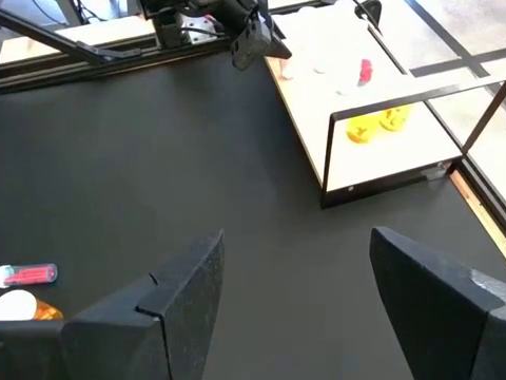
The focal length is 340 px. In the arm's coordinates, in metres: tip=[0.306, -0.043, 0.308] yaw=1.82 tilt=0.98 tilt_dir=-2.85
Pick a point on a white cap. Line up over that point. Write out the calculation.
White cap: at (14, 306)
Going straight down, the gripper lands at: (304, 374)
Error right in the image ≈ -0.304 m
Error up in the image ≈ 0.056 m
Image right, in the arm's axes = (cos(yaw), sin(yaw)) = (cos(1.82), sin(1.82)) = (-0.247, 0.969)
Image up, in the arm's axes = (-sin(yaw), cos(yaw)) = (-0.969, -0.247)
Move = error right * image right + error up * image up = -0.304 * (-0.247, 0.969) + 0.056 * (-0.969, -0.247) = (0.021, -0.308) m
Goal = tip + move = (0.306, -0.043) + (0.021, -0.308) = (0.327, -0.351) m
Distance to move = sqrt(0.021^2 + (-0.308)^2) = 0.309 m
Lined up before moving (within 0.02 m)? 0.309 >= 0.02, so no
